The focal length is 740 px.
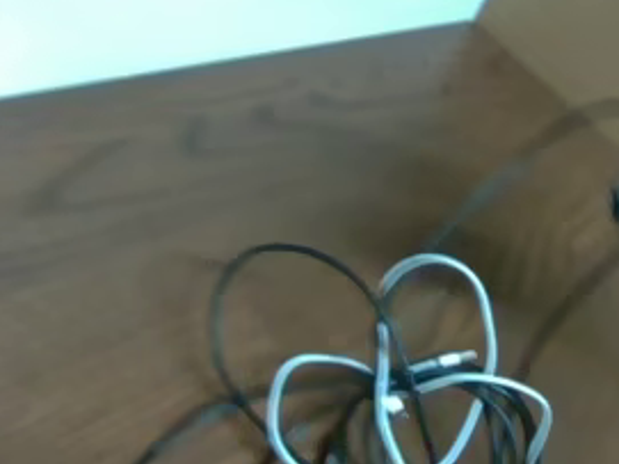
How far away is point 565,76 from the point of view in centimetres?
94.9

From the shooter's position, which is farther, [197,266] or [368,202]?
[368,202]

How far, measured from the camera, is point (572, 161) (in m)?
0.851

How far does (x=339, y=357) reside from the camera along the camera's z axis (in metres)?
0.515

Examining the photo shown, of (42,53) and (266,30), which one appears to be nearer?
(42,53)

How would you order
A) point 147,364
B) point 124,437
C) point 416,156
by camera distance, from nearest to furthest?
point 124,437, point 147,364, point 416,156

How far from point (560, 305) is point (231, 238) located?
0.302 meters

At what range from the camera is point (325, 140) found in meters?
0.697

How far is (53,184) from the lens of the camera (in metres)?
0.541

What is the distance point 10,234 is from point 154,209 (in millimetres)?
98

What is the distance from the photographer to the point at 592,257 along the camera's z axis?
0.724 meters

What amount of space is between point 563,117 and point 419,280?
434 millimetres

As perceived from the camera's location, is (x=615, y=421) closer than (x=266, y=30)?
Yes

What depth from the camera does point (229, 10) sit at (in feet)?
2.229

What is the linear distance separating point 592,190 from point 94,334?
58.4 cm

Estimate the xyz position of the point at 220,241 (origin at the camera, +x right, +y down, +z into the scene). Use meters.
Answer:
(-0.062, 0.007, 0.559)

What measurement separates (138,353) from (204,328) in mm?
48

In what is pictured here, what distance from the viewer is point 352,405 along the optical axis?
19.38 inches

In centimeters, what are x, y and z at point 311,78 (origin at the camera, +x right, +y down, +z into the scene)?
(0.6, -15.3, 76.0)

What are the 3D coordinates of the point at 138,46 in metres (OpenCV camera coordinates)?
(-0.135, -0.149, 0.638)

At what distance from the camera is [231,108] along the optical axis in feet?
2.222

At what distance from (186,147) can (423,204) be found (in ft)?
0.705

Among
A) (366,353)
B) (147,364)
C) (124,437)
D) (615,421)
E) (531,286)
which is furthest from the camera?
(531,286)
